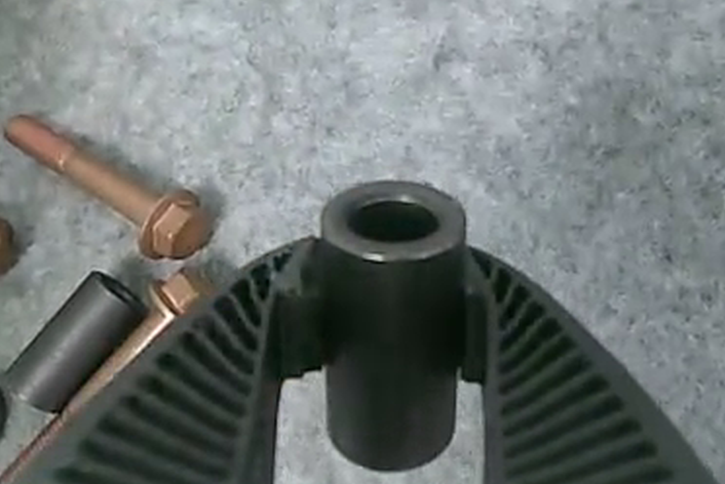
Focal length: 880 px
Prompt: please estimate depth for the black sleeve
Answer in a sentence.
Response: It's 12.1 cm away.

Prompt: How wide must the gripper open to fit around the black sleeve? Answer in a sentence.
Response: It's about 2.0 cm across.

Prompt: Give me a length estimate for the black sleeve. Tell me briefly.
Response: 4.3 cm, roughly.

